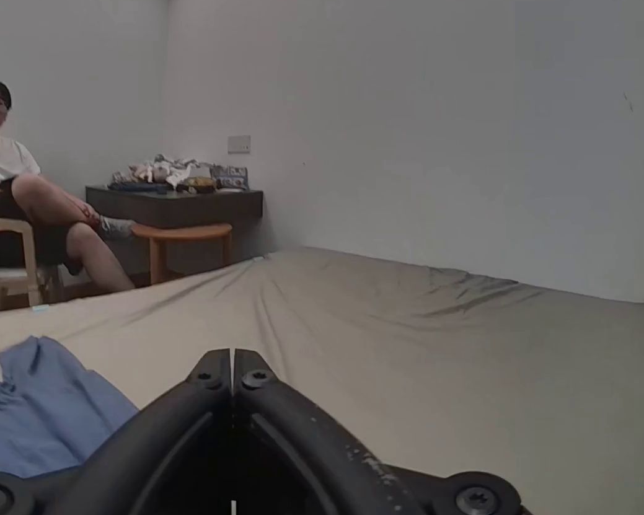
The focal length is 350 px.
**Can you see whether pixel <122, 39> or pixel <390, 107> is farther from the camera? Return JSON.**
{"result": "pixel <122, 39>"}

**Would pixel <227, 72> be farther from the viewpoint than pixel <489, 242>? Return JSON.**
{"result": true}

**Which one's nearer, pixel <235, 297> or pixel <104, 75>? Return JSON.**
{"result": "pixel <235, 297>"}

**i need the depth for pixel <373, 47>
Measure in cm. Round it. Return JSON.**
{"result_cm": 130}

